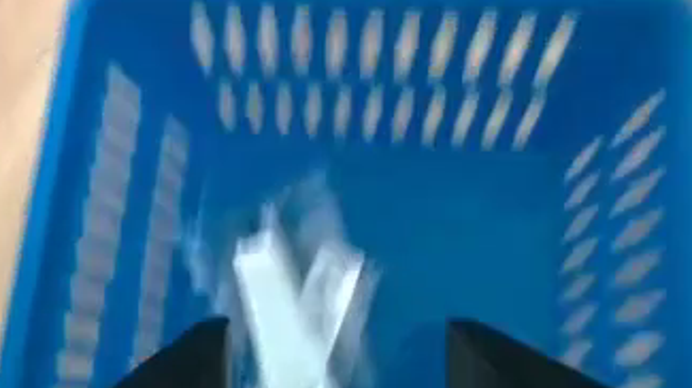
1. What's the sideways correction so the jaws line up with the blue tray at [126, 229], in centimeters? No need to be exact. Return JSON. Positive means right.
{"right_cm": -4}
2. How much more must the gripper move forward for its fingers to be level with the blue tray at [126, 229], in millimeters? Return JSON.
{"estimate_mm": 39}
